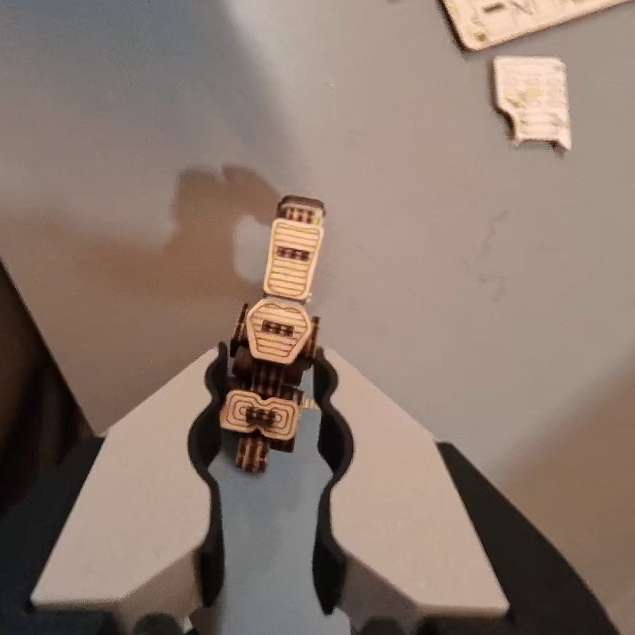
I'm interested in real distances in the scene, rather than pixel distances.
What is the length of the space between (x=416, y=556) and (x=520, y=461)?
4.82 inches

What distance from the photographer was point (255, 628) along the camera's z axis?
14.0 centimetres

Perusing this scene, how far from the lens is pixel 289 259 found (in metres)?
0.13

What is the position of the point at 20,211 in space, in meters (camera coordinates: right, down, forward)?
(-0.112, -0.038, 0.163)

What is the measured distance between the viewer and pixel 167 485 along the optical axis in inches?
2.96

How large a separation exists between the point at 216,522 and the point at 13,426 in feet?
0.42

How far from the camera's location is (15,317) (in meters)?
0.16

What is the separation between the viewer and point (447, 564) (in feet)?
0.21

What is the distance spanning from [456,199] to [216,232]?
3.77 inches

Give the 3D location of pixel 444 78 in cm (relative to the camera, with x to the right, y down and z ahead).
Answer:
(4.9, -9.4, 20.4)

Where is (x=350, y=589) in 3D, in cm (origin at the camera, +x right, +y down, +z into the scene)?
(0.5, 4.4, 6.6)

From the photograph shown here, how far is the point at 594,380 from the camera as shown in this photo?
183 mm

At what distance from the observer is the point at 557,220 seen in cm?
19.7

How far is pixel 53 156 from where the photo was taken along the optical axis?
0.557 feet

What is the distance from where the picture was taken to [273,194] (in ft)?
0.59
